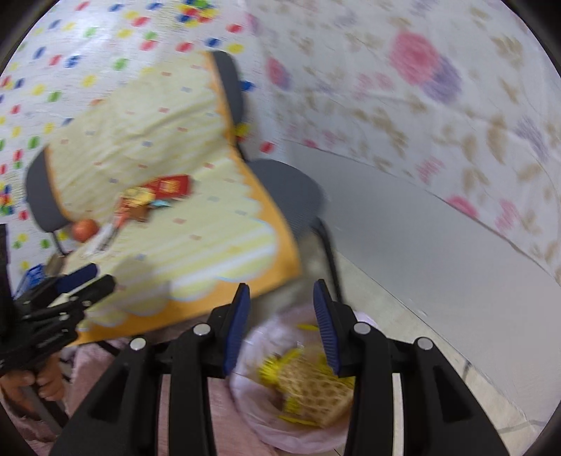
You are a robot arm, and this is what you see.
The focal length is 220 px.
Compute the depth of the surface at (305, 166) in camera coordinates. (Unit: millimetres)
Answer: 746mm
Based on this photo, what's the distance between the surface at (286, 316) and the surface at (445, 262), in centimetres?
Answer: 38cm
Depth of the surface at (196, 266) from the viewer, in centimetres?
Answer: 26cm
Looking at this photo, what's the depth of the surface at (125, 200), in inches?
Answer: 16in
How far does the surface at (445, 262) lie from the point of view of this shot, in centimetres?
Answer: 39cm
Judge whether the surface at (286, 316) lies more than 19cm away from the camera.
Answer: yes
